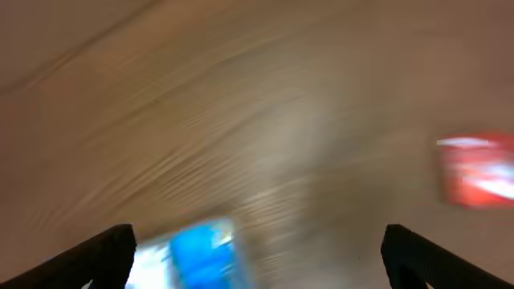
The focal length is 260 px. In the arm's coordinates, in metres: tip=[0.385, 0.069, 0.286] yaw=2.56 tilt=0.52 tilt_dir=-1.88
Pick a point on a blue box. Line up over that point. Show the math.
Blue box: pixel (201, 253)
Going straight down, the gripper lands at: (286, 181)
Offset right in the image ≈ -0.113 m
Offset up in the image ≈ -0.097 m
Image right, in the arm's axes = (cos(yaw), sin(yaw)) = (cos(2.56), sin(2.56)) = (-0.836, 0.549)
Image up, in the arm's axes = (-sin(yaw), cos(yaw)) = (-0.549, -0.836)
Move = offset right × image right + offset up × image up = -0.113 × (-0.836, 0.549) + (-0.097) × (-0.549, -0.836) = (0.148, 0.019) m
Goal = tip + move = (0.385, 0.069) + (0.148, 0.019) = (0.533, 0.088) m
Length of the move = √(0.148² + 0.019²) = 0.149 m
Already lined up (within 0.02 m)? 0.149 ≥ 0.02, so no
